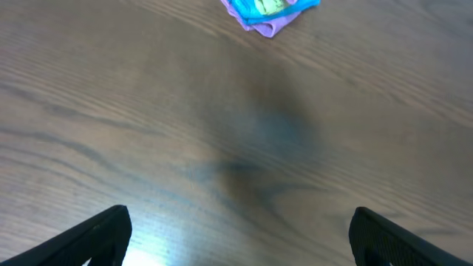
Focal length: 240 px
Question: What's the left-right separation from the fingertips to the purple cloth @ (x=268, y=28), in millimeters? Digits only. Count right as positive.
Answer: +48

Question: how far ahead of the gripper tips is the purple cloth @ (x=268, y=28) along its axis
Answer in millimeters. Digits only.
Answer: 339

Question: How far vertically does the purple cloth @ (x=268, y=28) sit from the gripper's forward line, in the gripper's own frame, in millimeters? Digits only. Positive means down.
Answer: -55

